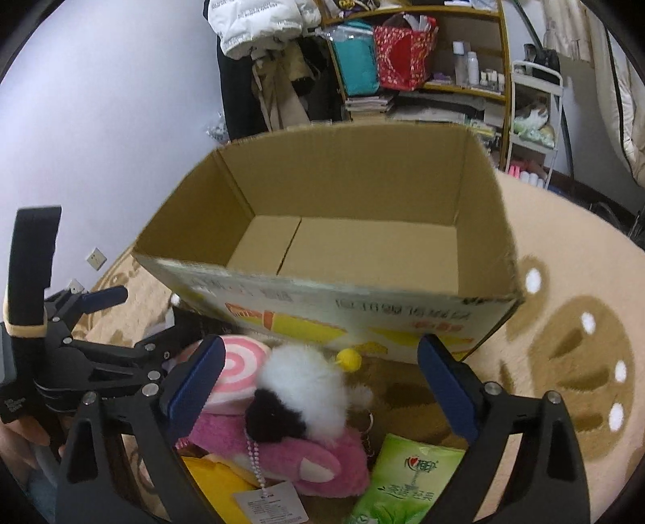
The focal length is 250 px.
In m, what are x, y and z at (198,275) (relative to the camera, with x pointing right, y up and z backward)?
(-0.068, -0.004, -0.125)

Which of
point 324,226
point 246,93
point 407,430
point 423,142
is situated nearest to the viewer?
point 407,430

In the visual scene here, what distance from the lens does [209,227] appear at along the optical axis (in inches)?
9.36

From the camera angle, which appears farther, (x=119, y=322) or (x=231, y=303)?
(x=119, y=322)

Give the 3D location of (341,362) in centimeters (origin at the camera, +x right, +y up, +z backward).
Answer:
(1.3, -6.0, -15.0)

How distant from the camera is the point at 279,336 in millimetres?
195

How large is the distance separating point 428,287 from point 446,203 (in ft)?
0.26

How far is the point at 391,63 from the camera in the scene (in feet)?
2.03

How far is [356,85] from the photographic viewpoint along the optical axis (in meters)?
0.78

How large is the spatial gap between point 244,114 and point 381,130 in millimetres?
1017

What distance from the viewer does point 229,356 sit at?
0.492 feet

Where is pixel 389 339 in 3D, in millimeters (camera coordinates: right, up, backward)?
(37, -40, -130)

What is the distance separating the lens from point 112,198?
81.9cm

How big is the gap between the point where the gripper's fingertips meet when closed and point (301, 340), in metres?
0.06

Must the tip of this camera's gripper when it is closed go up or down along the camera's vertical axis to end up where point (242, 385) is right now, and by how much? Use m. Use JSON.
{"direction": "down", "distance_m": 0.036}

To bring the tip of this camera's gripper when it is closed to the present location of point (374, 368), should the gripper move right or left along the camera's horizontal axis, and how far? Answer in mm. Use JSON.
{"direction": "right", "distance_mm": 38}

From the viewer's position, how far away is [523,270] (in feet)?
0.59

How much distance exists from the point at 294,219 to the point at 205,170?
116mm

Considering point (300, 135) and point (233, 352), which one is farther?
point (300, 135)

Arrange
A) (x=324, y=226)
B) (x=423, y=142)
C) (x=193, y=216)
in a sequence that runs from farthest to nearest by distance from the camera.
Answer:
1. (x=324, y=226)
2. (x=193, y=216)
3. (x=423, y=142)

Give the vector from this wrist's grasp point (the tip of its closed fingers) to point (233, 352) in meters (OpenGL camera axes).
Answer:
(-0.060, -0.020, -0.024)

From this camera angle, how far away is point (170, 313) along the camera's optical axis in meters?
0.18

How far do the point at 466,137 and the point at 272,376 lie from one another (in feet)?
0.67

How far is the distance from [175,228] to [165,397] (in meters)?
0.18

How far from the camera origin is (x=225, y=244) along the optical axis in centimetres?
26.5

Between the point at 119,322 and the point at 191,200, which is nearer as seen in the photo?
the point at 191,200

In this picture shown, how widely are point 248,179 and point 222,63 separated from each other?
1.00 metres
